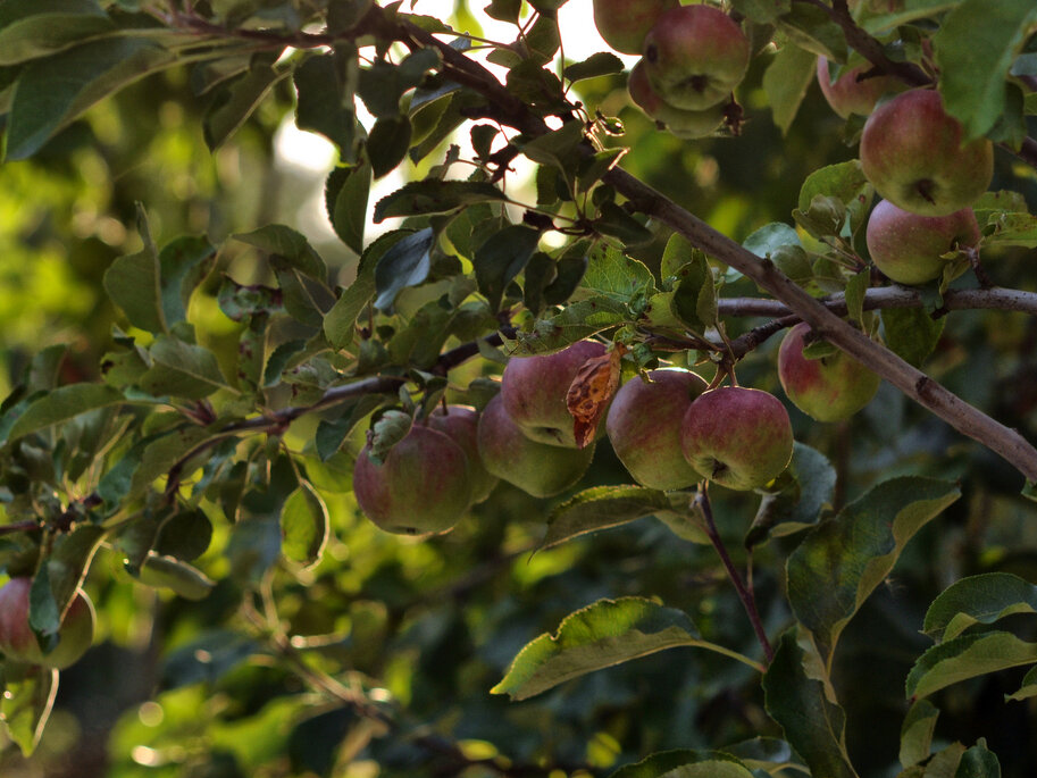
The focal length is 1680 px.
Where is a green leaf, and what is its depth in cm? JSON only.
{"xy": [595, 643], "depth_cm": 75.6}
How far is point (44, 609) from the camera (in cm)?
78.2
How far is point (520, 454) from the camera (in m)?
0.799
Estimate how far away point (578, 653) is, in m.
0.754
